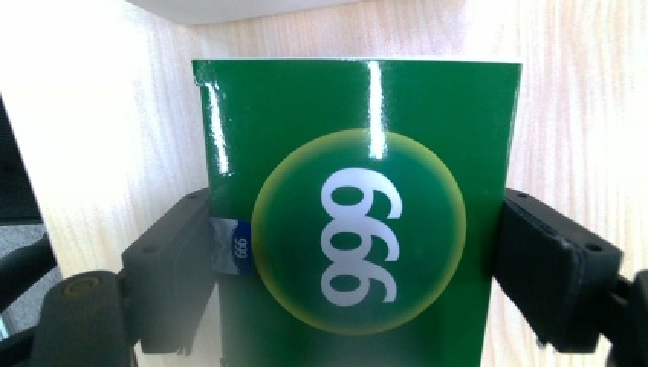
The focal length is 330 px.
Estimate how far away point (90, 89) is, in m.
0.169
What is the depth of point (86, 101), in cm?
17.1
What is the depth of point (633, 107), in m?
0.175
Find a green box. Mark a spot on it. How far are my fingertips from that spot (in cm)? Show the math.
Where the fingertips would meet: pixel (349, 202), depth ≈ 11.2 cm
Green box: pixel (359, 138), depth ≈ 7.9 cm
Forward = object depth - fingertip depth = 7.9 - 11.2 = -3.3 cm
Right of the fingertips ≈ 0.0 cm
Down from the fingertips ≈ -1.7 cm
Straight-line distance = √(forward² + right² + down²) = √((-3.3)² + 0.0² + (-1.7)²) = 3.7 cm
